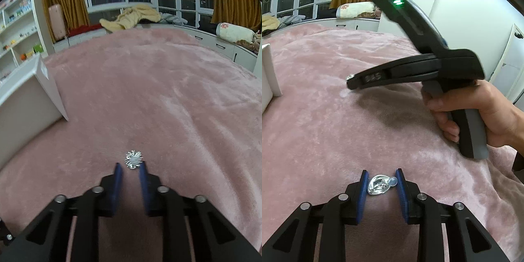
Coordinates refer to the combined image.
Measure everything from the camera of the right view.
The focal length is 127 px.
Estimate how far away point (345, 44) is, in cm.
29.7
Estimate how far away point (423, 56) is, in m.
0.072
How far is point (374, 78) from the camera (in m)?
0.097
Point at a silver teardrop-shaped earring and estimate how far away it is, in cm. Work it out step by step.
Location: (379, 185)
Opposite edges: (375, 175), (386, 192)
Size in the image = sqrt((386 - 375)^2 + (192 - 175)^2) = 20 px
Actual size: about 1.8 cm
Distance = focal length * actual size / size in the image = 127 * 1.8 / 20 = 11.4 cm
